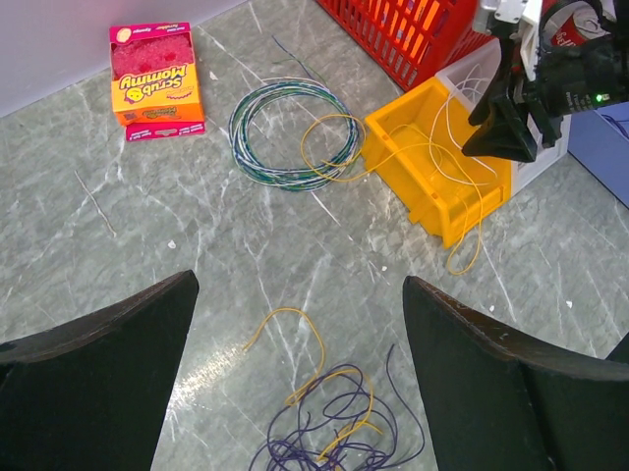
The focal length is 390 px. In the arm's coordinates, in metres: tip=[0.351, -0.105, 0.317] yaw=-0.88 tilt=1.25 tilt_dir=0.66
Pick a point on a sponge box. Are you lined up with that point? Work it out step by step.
Sponge box: pixel (155, 90)
Spot straight below the gripper: (282, 350)
Offset right in the image ≈ -0.174 m
Offset up in the image ≈ 0.303 m
Image right, in the arm's axes = (cos(yaw), sin(yaw)) = (cos(-0.88), sin(-0.88)) = (0.637, -0.771)
Image up, in the arm's axes = (-sin(yaw), cos(yaw)) = (0.771, 0.637)
Move = offset right * image right + offset up * image up = -0.174 * (0.637, -0.771) + 0.303 * (0.771, 0.637) = (0.123, 0.327) m
Goal = tip + move = (0.351, -0.105) + (0.123, 0.327) = (0.474, 0.222) m
Length of the move = sqrt(0.123^2 + 0.327^2) = 0.349 m
Lined up (within 0.02 m)? 0.349 >= 0.02, so no
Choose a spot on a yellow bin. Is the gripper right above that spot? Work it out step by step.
Yellow bin: pixel (437, 201)
Spot straight below the gripper: (282, 350)
Offset right in the image ≈ 0.162 m
Offset up in the image ≈ 0.155 m
Image right, in the arm's axes = (cos(yaw), sin(yaw)) = (cos(-0.88), sin(-0.88)) = (0.637, -0.771)
Image up, in the arm's axes = (-sin(yaw), cos(yaw)) = (0.771, 0.637)
Move = offset right * image right + offset up * image up = 0.162 * (0.637, -0.771) + 0.155 * (0.771, 0.637) = (0.223, -0.026) m
Goal = tip + move = (0.351, -0.105) + (0.223, -0.026) = (0.574, -0.131) m
Length of the move = sqrt(0.223^2 + (-0.026)^2) = 0.225 m
Lined up (within 0.02 m)? 0.225 >= 0.02, so no
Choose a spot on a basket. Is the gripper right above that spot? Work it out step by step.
Basket: pixel (414, 36)
Spot straight below the gripper: (282, 350)
Offset right in the image ≈ 0.143 m
Offset up in the image ≈ 0.367 m
Image right, in the arm's axes = (cos(yaw), sin(yaw)) = (cos(-0.88), sin(-0.88)) = (0.637, -0.771)
Image up, in the arm's axes = (-sin(yaw), cos(yaw)) = (0.771, 0.637)
Move = offset right * image right + offset up * image up = 0.143 * (0.637, -0.771) + 0.367 * (0.771, 0.637) = (0.374, 0.124) m
Goal = tip + move = (0.351, -0.105) + (0.374, 0.124) = (0.725, 0.019) m
Length of the move = sqrt(0.374^2 + 0.124^2) = 0.394 m
Lined up (within 0.02 m)? 0.394 >= 0.02, so no
